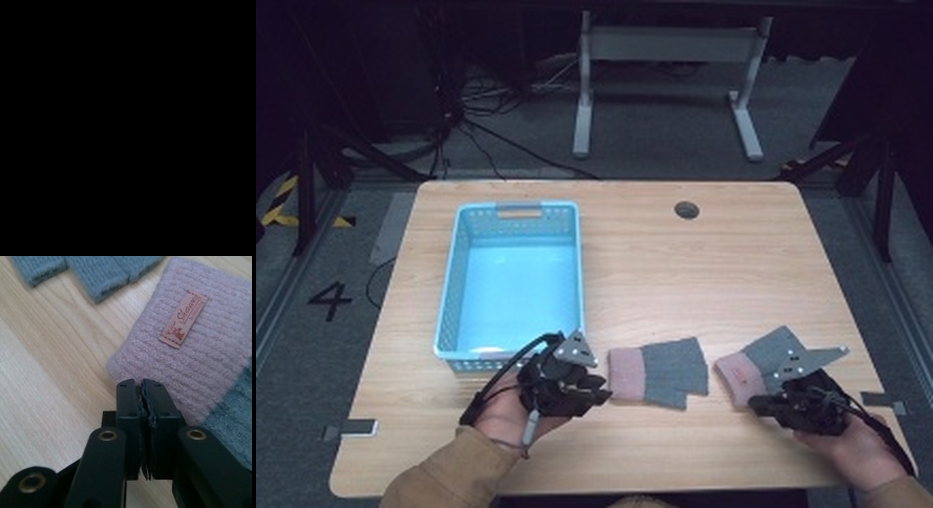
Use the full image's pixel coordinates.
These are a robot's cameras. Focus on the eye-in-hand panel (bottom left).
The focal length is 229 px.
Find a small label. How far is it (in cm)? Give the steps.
Location: (183, 319)
Endpoints: (173, 313), (192, 324)
Apparent span = sqrt((192 - 173)^2 + (324 - 313)^2) = 22 px
Physical span: about 1.2 cm
Distance from the camera = focal length * physical span / apparent span = 229 * 1.2 / 22 = 12.5 cm
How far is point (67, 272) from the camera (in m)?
0.141
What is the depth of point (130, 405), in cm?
8.2
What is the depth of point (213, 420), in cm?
11.4
